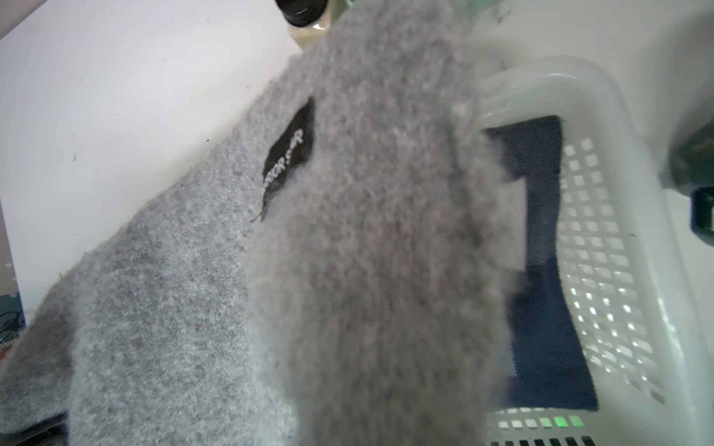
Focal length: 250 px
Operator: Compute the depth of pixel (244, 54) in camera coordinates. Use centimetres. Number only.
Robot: 32.5
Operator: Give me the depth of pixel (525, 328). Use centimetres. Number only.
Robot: 19.6
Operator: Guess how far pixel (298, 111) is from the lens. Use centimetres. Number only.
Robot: 9.7
